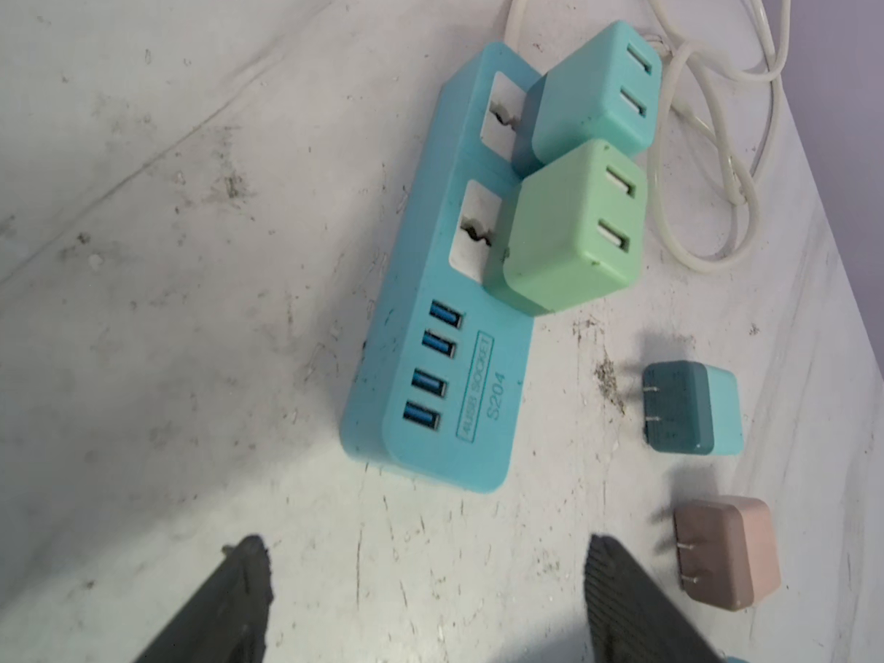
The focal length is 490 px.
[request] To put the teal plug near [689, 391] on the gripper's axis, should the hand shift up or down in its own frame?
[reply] Down.
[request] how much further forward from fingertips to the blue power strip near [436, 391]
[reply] About 0.064 m.
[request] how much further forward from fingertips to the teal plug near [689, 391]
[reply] About 0.126 m.
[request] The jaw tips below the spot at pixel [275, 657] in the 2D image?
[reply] No.
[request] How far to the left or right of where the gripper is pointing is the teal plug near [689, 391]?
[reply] 0.123 m right.
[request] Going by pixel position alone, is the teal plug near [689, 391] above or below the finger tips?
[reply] Above.
